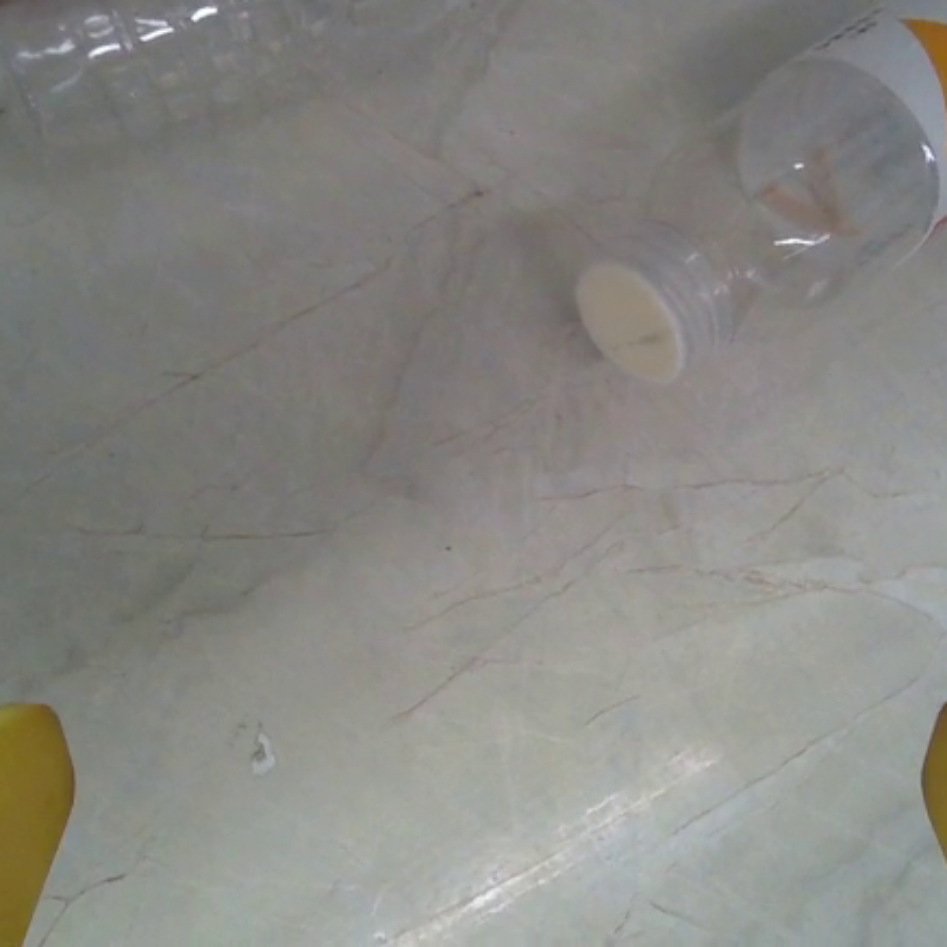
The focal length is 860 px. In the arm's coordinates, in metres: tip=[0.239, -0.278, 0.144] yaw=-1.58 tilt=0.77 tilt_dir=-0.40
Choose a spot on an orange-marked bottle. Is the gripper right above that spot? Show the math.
Orange-marked bottle: at (872, 142)
Where the gripper would land: (312, 693)
Error right in the image: about 0.132 m
Error up in the image: about 0.140 m
Image right, in the arm's axes = (cos(yaw), sin(yaw)) = (cos(-1.58), sin(-1.58)) = (-0.009, -1.000)
Image up, in the arm's axes = (-sin(yaw), cos(yaw)) = (1.000, -0.009)
Move = error right * image right + error up * image up = 0.132 * (-0.009, -1.000) + 0.140 * (1.000, -0.009) = (0.139, -0.133) m
Goal = tip + move = (0.239, -0.278) + (0.139, -0.133) = (0.378, -0.411) m
Length of the move = sqrt(0.139^2 + (-0.133)^2) = 0.192 m
Lined up (within 0.02 m)? 0.192 >= 0.02, so no
